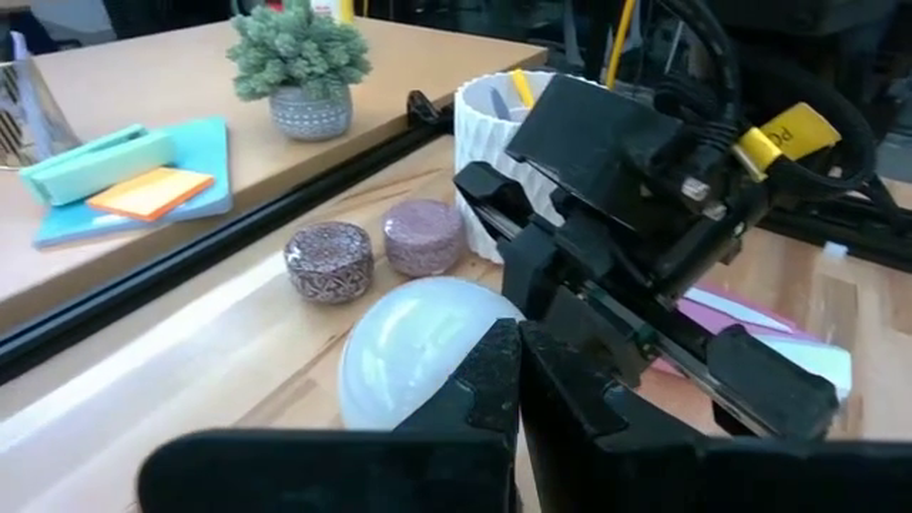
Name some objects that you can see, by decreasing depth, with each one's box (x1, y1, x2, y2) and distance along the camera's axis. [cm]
1. blue notebook: [34, 117, 232, 248]; 51.3 cm
2. mesh pen holder: [0, 57, 81, 171]; 49.6 cm
3. potted succulent plant: [228, 0, 370, 141]; 46.9 cm
4. teal case: [19, 125, 175, 207]; 42.3 cm
5. orange sticky note pad: [87, 167, 214, 221]; 42.1 cm
6. purple patterned tin: [383, 200, 466, 278]; 34.2 cm
7. purple patterned tin: [284, 222, 373, 304]; 31.7 cm
8. white ribbed container: [455, 71, 563, 264]; 31.5 cm

